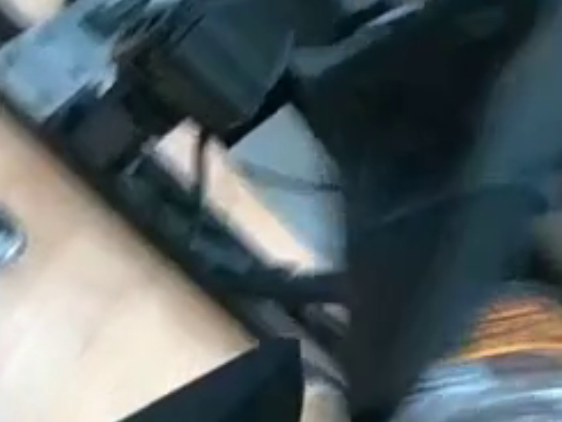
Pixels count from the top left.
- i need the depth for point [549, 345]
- 9.1 cm.
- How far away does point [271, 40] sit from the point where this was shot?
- The depth is 51.1 cm.
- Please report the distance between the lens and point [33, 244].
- Point [33, 244] sits about 49.9 cm away.
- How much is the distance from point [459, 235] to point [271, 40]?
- approx 43.0 cm
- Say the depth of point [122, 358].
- Close to 49.8 cm.
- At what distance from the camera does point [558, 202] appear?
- 14.7 cm or so.
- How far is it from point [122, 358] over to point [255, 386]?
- I'd say 42.5 cm.
